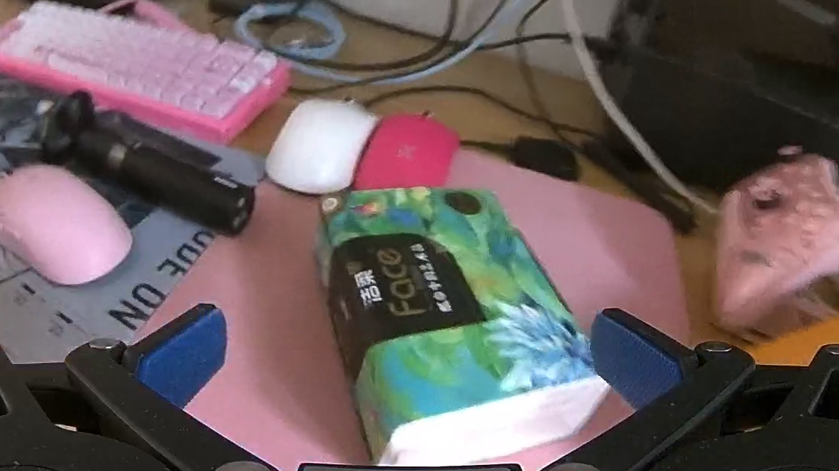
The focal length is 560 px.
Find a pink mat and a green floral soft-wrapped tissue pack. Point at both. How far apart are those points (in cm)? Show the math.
Pink mat: pixel (281, 275), depth ≈ 28.6 cm
Green floral soft-wrapped tissue pack: pixel (453, 310), depth ≈ 22.0 cm
Gap in the image plane ≈ 8.4 cm
Depth gap = 28.6 - 22.0 = 6.6 cm
Total distance = √(gap in the image plane² + depth gap²) = √(8.4² + 6.6²) = 10.7 cm
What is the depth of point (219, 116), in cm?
37.5
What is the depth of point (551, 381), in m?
0.198
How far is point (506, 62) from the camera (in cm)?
57.3
